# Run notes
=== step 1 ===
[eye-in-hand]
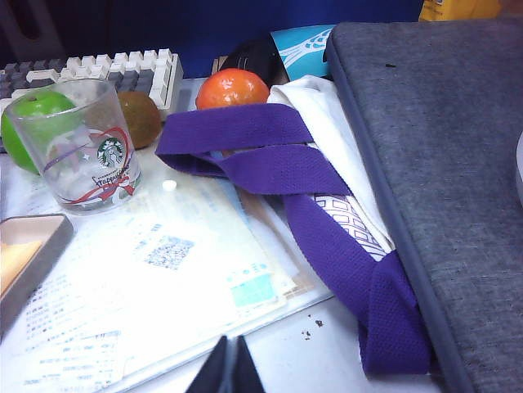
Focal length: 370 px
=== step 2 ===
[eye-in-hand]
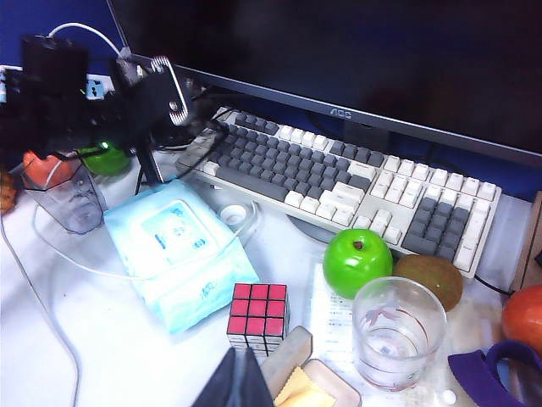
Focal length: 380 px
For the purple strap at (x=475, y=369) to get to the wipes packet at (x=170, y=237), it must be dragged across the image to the left.
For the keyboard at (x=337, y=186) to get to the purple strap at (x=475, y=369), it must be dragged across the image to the right.
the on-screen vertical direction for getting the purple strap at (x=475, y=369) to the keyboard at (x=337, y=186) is up
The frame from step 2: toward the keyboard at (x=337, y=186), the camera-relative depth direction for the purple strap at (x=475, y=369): farther
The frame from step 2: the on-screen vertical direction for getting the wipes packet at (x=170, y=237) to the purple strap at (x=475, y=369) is down
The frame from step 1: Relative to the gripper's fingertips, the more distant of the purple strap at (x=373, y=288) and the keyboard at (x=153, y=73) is the keyboard.
